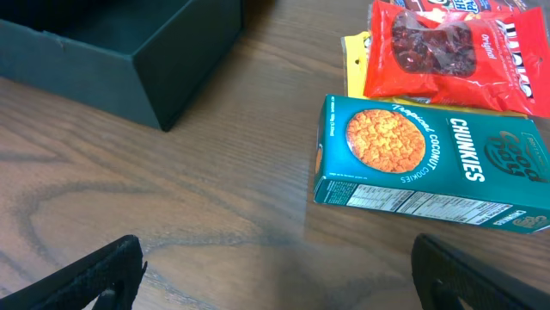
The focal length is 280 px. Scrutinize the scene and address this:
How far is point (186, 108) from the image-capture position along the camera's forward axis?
0.874 feet

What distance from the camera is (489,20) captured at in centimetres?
26.4

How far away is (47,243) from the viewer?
19.4 centimetres

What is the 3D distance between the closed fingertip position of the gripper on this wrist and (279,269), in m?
0.104

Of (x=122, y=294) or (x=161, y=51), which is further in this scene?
(x=161, y=51)

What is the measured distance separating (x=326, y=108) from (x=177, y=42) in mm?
126

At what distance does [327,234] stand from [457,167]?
99mm

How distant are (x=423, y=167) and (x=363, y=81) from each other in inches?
4.61

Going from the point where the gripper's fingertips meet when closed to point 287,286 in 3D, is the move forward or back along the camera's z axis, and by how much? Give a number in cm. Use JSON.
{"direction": "forward", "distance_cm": 8.9}

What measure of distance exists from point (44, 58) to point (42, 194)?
0.341 feet

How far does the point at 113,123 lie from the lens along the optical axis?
25.4 centimetres

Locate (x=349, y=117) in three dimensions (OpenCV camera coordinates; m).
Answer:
(0.057, -0.027, 0.207)

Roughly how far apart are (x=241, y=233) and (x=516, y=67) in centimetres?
27.2

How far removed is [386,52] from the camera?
24.7 centimetres

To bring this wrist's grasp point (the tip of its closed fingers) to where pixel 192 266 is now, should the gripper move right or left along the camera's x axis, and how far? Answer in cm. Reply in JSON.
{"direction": "left", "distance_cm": 5.4}

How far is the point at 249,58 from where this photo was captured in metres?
0.310

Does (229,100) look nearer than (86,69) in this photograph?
No

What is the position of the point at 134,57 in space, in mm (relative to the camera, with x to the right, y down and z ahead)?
(-88, -61, 176)

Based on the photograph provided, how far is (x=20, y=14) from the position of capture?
0.874ft

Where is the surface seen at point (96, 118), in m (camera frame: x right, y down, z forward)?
(-0.163, -0.033, 0.257)

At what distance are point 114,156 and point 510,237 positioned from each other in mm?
318

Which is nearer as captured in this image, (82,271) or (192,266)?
(82,271)

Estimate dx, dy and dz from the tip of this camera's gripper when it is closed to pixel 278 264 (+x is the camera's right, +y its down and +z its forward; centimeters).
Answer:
(0.4, 4.1, 9.6)

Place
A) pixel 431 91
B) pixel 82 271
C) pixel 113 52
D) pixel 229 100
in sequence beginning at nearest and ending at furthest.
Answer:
pixel 82 271 → pixel 113 52 → pixel 431 91 → pixel 229 100

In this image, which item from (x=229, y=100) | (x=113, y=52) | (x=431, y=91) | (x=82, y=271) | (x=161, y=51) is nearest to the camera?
(x=82, y=271)

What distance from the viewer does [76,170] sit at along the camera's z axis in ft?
0.742

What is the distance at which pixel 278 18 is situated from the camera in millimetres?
357
